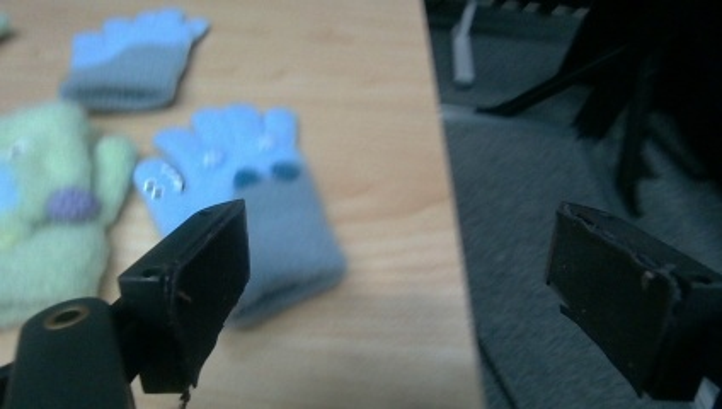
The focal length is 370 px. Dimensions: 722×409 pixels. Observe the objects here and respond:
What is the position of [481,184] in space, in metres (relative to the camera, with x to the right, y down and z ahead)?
(0.345, -0.055, 1.058)

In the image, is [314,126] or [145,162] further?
[314,126]

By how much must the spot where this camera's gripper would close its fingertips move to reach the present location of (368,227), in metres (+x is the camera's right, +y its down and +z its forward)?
(-0.005, 0.005, 0.064)

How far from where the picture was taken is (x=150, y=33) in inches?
10.27

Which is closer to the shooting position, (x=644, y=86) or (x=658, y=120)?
(x=644, y=86)

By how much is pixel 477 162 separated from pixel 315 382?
3.515 ft

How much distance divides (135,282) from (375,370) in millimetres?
99

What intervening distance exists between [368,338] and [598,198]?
3.786 feet

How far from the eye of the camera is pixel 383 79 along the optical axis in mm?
265

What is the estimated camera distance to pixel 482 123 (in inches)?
49.41

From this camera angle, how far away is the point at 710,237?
3.300 feet

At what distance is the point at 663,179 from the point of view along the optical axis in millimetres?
1147

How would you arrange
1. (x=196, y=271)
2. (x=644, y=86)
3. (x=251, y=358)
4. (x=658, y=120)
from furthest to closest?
(x=658, y=120), (x=644, y=86), (x=251, y=358), (x=196, y=271)

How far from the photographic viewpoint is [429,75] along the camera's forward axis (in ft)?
0.895

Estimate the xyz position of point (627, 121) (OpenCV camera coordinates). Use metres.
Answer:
(0.768, -0.236, 1.056)

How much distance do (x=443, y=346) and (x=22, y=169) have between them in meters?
0.186

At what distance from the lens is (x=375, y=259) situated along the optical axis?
0.165m

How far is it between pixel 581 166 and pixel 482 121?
0.337 m

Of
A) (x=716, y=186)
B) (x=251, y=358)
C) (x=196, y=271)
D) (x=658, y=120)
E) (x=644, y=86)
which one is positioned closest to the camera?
(x=196, y=271)

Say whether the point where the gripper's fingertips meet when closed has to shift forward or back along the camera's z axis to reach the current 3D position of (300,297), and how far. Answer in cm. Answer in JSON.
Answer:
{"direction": "forward", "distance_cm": 2.7}

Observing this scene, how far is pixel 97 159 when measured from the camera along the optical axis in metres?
0.171

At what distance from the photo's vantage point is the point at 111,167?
172 mm

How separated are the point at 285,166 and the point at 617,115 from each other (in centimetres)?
133.8

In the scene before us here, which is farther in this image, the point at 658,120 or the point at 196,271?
the point at 658,120

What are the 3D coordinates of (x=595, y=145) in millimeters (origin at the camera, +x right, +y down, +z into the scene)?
(785, -195, 1229)

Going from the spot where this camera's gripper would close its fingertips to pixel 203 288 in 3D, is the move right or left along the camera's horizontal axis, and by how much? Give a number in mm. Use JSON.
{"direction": "left", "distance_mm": 39}

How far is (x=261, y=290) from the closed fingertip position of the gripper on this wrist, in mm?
54
